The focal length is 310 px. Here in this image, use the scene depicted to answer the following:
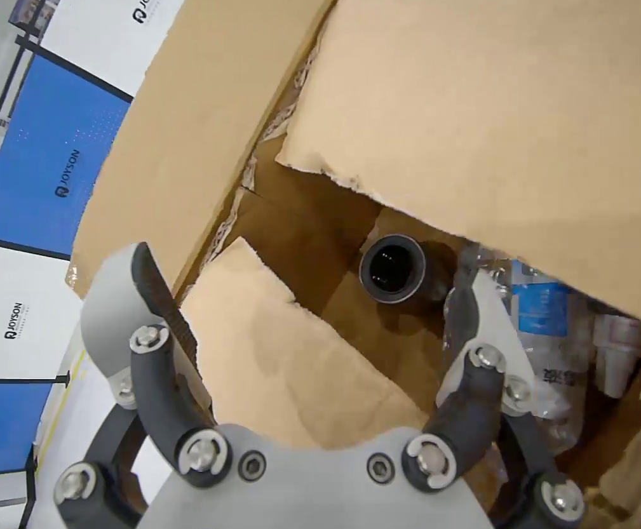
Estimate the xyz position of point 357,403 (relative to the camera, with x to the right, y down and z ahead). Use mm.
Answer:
(14, 54, 119)

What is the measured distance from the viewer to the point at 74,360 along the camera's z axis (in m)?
2.976

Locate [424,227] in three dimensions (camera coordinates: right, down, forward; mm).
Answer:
(94, -33, 278)

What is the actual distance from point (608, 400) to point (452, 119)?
179mm

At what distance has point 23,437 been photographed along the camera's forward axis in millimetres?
3029

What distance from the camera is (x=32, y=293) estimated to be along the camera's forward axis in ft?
8.159

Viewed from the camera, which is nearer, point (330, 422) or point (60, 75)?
point (330, 422)

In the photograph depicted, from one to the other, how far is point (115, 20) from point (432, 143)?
2895mm

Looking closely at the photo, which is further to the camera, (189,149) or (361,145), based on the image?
(189,149)

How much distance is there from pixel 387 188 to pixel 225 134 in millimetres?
124

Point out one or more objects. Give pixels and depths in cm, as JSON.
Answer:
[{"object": "bottle", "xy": [544, 310], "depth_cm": 16.3}]

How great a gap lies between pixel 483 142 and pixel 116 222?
0.249 meters

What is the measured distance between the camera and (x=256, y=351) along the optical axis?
155 millimetres

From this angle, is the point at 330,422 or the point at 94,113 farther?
the point at 94,113

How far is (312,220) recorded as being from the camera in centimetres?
25.5

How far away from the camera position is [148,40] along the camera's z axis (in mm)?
2136

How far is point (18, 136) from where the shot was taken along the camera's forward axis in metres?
1.940

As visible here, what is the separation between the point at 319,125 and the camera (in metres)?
0.178
